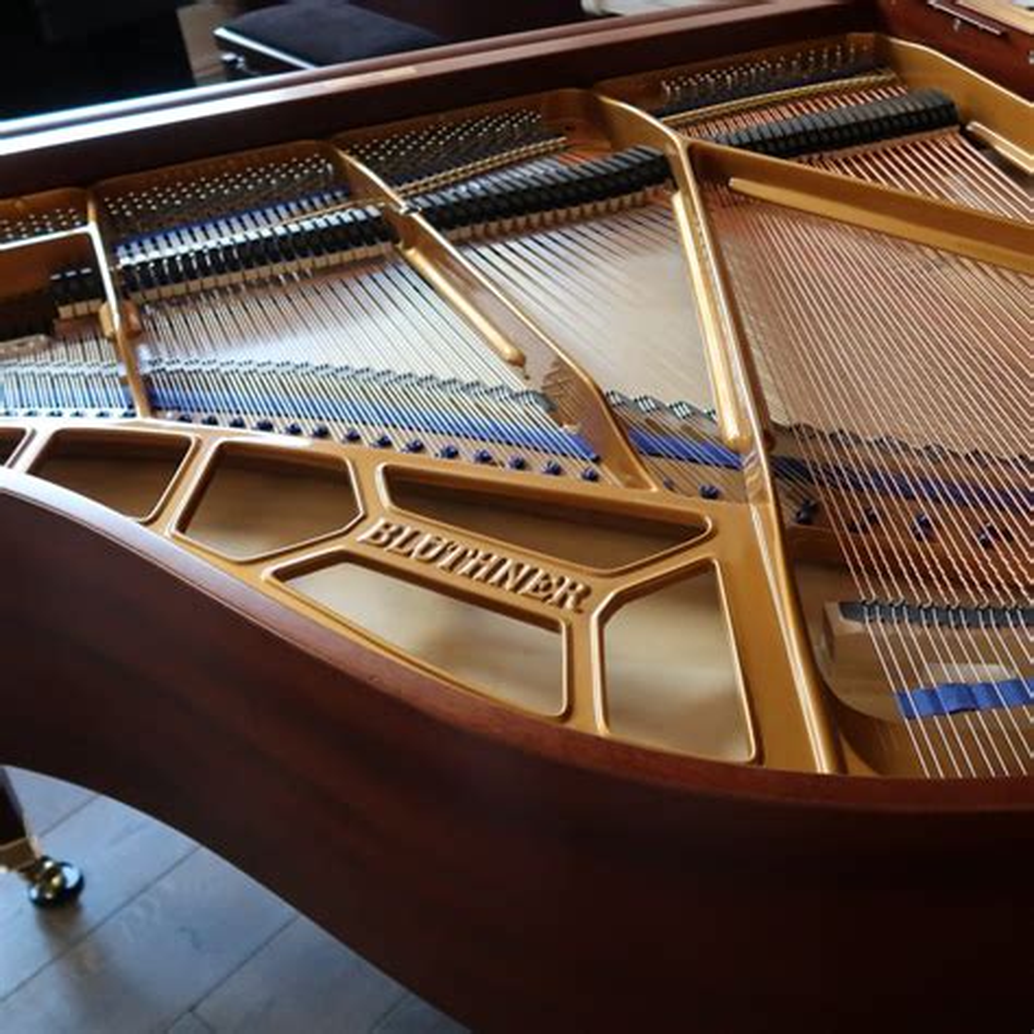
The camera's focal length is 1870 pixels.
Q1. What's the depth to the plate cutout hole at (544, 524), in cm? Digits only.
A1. 162.0

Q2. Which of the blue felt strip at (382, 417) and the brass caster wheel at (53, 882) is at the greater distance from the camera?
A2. brass caster wheel

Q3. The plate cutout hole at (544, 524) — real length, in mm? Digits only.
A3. 267

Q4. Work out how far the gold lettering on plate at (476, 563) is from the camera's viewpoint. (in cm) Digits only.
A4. 147.3

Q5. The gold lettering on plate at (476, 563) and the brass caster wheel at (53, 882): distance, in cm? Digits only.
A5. 96.6

